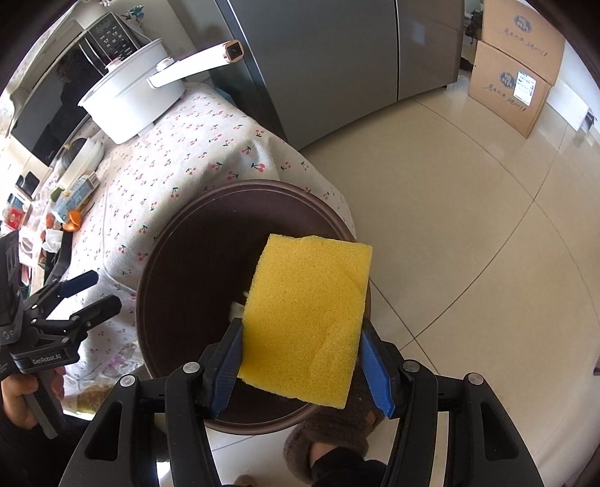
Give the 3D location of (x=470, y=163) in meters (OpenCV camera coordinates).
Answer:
(0.492, -0.293, 0.491)

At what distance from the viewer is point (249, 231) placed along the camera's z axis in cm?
31.2

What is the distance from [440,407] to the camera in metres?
0.061

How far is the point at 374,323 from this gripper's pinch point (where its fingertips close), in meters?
0.345

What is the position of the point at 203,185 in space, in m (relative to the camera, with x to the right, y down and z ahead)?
(-0.115, -0.091, 0.241)

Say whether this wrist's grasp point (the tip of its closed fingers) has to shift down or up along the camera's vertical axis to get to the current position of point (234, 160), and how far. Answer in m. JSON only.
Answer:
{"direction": "up", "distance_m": 0.157}

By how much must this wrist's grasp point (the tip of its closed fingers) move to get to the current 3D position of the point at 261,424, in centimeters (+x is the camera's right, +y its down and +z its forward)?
(-3.5, 10.0, 2.9)

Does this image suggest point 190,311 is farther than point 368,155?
No

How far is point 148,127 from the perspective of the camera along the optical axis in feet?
1.141

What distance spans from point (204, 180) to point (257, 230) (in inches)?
4.05

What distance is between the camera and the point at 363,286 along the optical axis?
0.115 m

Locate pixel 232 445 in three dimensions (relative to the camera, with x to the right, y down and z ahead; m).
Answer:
(-0.164, 0.429, 0.402)

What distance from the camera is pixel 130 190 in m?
0.263

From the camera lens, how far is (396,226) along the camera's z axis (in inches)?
19.05

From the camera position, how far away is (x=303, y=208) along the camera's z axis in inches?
9.04

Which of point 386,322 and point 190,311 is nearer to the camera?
point 190,311

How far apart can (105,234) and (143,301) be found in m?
0.126

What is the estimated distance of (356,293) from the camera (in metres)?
0.113

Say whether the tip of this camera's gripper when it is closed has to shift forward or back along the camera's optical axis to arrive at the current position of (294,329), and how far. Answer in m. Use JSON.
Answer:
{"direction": "back", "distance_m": 0.019}

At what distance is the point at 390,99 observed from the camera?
0.540m

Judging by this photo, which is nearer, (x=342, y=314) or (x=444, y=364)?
(x=342, y=314)

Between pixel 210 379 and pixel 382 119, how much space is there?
2.552 feet

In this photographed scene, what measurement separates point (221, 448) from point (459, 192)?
0.876 m

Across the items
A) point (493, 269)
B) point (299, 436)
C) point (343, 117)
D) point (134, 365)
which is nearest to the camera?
point (299, 436)

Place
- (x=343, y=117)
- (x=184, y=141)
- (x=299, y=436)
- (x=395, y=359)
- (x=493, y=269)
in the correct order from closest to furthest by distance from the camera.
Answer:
1. (x=395, y=359)
2. (x=184, y=141)
3. (x=299, y=436)
4. (x=493, y=269)
5. (x=343, y=117)

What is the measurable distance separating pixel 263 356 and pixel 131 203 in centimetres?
29.0

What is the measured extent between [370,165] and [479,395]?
1.941ft
